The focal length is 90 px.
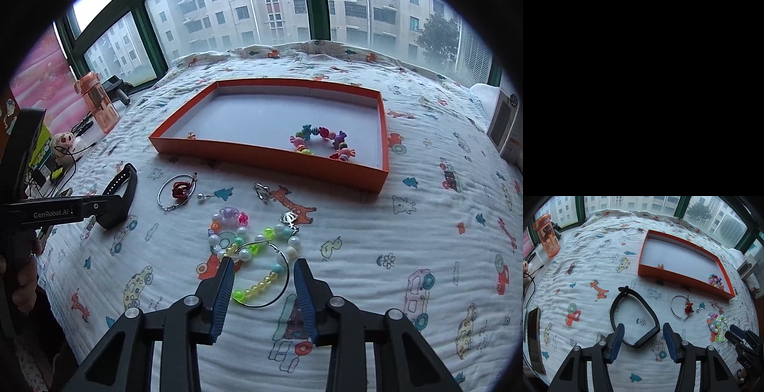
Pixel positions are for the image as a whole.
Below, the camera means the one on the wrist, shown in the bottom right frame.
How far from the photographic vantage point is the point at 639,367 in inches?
4.55

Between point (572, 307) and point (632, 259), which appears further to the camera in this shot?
point (632, 259)

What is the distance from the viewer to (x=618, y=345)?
9.0 centimetres

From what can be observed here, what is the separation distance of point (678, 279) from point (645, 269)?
0.07m

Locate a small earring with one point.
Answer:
[661,266]

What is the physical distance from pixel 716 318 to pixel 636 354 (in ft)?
0.62

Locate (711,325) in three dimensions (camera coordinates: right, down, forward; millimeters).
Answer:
(150, 53, 160)

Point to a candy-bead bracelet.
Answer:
[716,283]

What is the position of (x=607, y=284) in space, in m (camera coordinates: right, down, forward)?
(-0.070, -0.033, 0.170)

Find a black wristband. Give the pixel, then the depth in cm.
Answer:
[634,298], 16.5 cm

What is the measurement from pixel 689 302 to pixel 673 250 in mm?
174

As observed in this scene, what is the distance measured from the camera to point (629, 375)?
0.352 feet

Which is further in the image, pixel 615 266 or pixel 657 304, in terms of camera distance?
pixel 615 266

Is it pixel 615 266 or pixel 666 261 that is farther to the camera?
pixel 666 261

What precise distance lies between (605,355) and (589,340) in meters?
0.08

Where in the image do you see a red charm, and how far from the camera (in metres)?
(688,308), 0.159 metres

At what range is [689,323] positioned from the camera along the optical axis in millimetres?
159

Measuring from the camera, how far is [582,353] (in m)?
0.06

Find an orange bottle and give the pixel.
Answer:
(548, 238)

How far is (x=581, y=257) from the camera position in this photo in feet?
0.63

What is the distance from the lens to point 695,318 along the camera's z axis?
0.16 metres

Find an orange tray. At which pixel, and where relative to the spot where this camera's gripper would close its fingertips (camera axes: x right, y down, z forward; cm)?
(673, 275), offset (6.0, -8.4, 4.3)

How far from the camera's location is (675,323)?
0.15m
